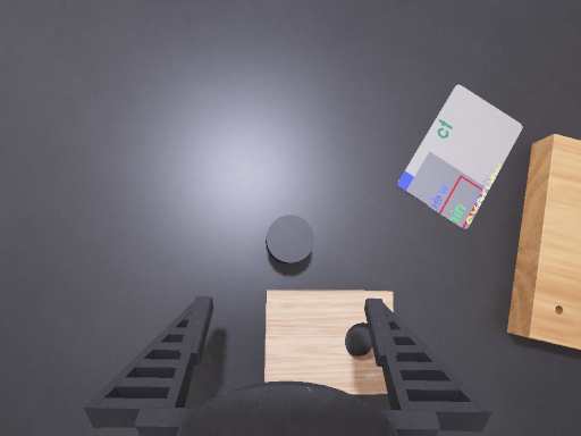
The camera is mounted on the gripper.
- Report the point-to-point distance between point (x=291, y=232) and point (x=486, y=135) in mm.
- 152 millimeters
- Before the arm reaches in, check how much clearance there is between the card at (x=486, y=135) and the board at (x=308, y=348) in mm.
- 61 millimeters
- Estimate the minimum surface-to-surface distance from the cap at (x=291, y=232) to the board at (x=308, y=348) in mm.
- 16 millimeters
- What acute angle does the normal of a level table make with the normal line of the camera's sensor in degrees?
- 9 deg
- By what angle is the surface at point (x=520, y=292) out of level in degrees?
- 90 deg
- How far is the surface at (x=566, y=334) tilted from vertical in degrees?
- 90 deg
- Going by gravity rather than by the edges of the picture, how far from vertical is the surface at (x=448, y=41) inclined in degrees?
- 90 deg
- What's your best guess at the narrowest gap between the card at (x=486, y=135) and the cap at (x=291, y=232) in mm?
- 67 millimeters
